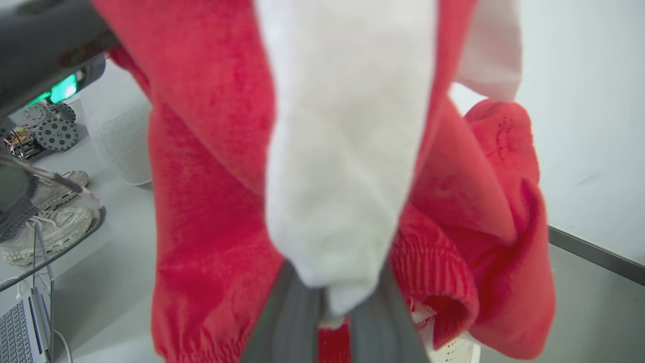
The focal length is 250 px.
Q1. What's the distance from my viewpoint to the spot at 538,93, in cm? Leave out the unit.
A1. 38.9

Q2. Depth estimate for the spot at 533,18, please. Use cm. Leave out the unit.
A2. 34.4

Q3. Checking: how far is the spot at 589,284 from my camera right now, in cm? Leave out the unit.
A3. 47.0

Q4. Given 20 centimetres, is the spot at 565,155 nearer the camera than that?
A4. no

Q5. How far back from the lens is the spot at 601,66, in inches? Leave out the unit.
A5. 12.3

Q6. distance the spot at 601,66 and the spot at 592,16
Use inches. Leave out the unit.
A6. 2.6

